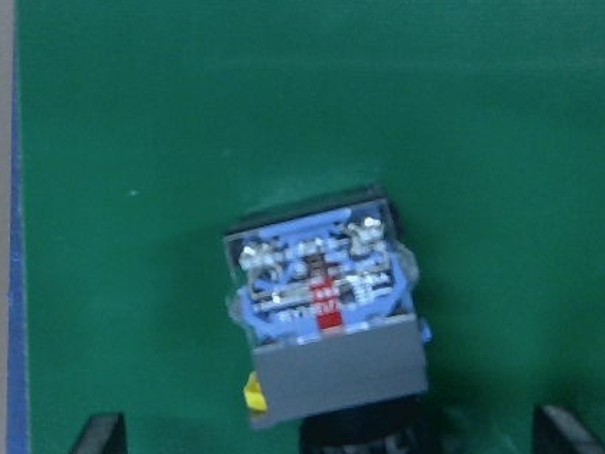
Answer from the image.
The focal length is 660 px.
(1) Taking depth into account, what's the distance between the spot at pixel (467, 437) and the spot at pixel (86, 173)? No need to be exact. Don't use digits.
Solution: four inches
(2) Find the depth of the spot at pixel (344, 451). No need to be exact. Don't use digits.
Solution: five inches
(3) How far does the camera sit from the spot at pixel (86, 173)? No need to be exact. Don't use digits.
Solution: six inches
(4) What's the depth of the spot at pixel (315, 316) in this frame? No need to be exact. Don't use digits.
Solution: five inches
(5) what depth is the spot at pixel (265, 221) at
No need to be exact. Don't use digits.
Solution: six inches
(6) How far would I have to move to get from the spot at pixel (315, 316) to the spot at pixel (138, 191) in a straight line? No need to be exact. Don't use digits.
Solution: two inches
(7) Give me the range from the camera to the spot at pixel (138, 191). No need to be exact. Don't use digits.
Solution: six inches
